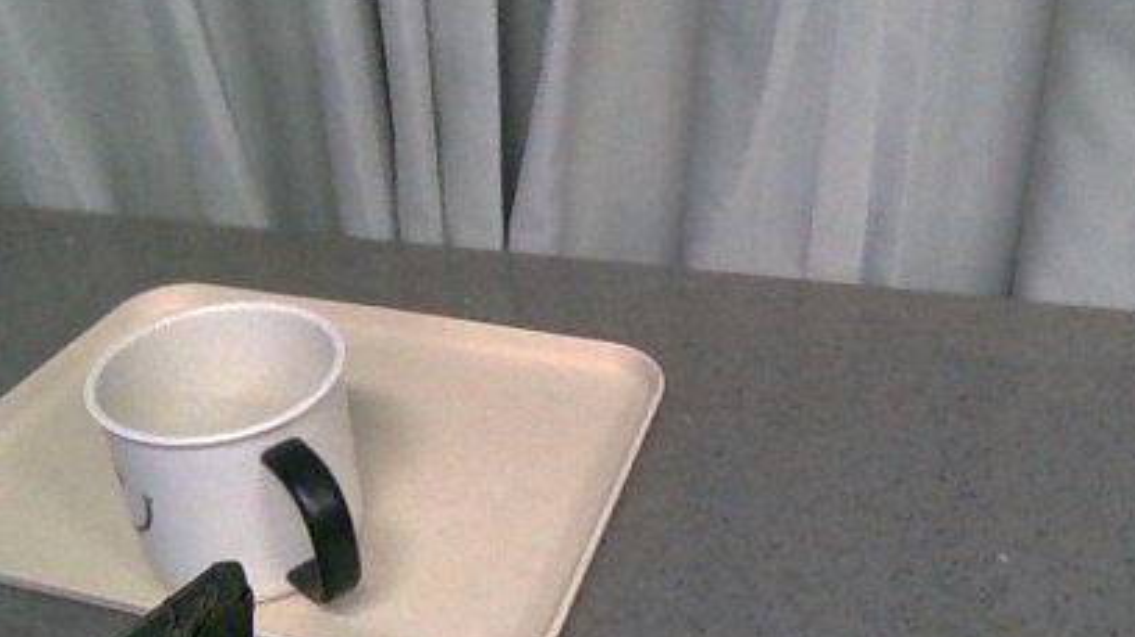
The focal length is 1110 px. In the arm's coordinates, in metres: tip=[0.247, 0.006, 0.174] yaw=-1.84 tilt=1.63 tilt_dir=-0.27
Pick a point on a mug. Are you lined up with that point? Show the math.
Mug: pixel (215, 401)
Spot straight below the gripper: below the picture
Error right in the picture ≈ -0.184 m
Error up in the picture ≈ 0.326 m
Picture right, in the arm's axes = (cos(yaw), sin(yaw)) = (cos(-1.84), sin(-1.84)) = (-0.266, -0.964)
Picture up, in the arm's axes = (-sin(yaw), cos(yaw)) = (0.964, -0.266)
Move = error right × picture right + error up × picture up = -0.184 × (-0.266, -0.964) + 0.326 × (0.964, -0.266) = (0.363, 0.091) m
New position = tip + move = (0.247, 0.006) + (0.363, 0.091) = (0.610, 0.097) m
Length of the move = √(0.363² + 0.091²) = 0.374 m
Lined up (within 0.02 m)? 0.374 ≥ 0.02, so no
